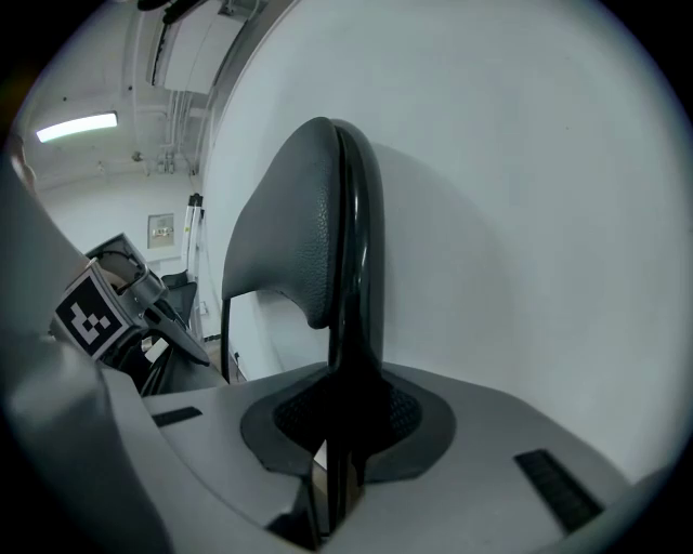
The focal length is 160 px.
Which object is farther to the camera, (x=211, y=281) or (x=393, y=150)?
(x=211, y=281)

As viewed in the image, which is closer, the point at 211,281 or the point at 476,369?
the point at 476,369

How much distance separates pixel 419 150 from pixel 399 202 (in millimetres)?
47

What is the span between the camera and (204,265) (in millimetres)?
1624

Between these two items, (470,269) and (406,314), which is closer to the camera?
(470,269)

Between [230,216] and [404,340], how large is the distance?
0.70 meters

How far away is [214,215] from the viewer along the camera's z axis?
2.744 feet

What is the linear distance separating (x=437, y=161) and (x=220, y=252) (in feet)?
3.40

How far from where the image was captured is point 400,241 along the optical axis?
0.14 m

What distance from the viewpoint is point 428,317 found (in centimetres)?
12.9

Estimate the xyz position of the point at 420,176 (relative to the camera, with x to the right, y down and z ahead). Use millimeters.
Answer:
(58, -80, 112)

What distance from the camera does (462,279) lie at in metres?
0.11

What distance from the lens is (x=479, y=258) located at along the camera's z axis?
3.78 inches

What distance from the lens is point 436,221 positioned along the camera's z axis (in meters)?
0.11

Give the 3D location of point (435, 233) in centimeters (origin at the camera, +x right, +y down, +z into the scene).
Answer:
(6.7, -3.4, 11.4)

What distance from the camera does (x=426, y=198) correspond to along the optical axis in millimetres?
114

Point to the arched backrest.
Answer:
(291, 226)
